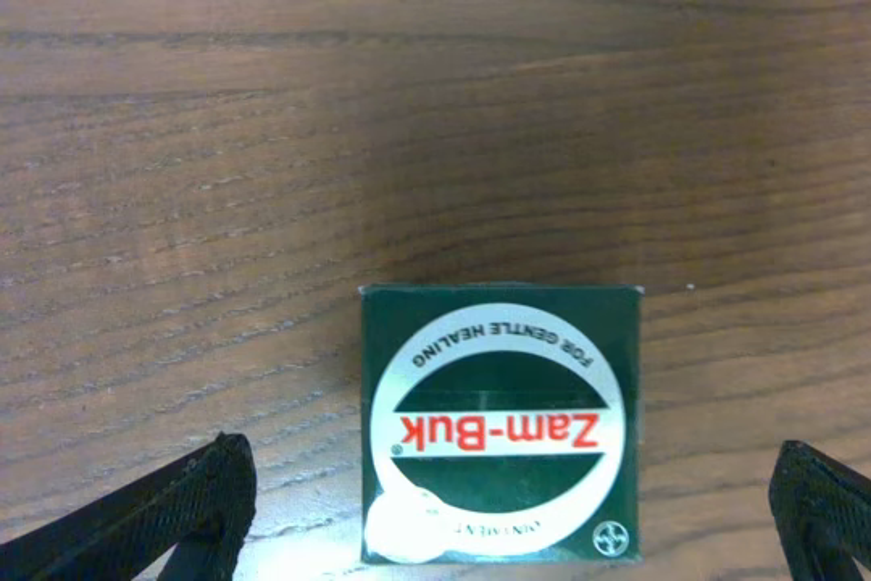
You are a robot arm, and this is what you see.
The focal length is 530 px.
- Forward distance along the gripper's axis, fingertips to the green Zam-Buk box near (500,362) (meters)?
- 0.024 meters more.
